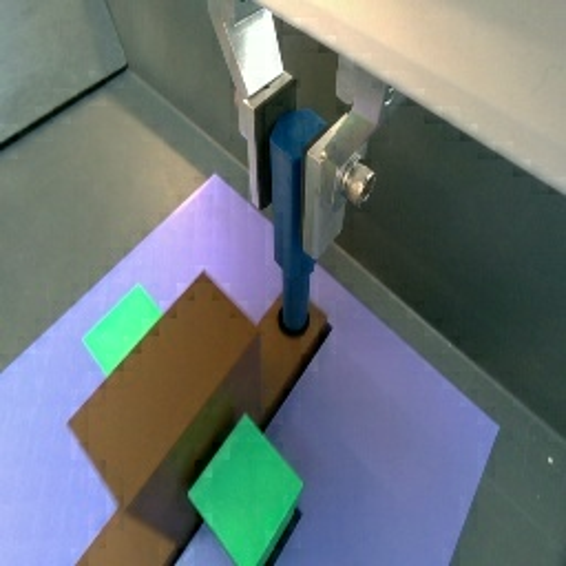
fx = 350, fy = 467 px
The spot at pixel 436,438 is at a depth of 0.187 m.
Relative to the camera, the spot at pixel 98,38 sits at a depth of 0.404 m.
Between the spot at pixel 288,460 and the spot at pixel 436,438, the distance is 0.082 m.
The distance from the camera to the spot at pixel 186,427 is 0.109 m.
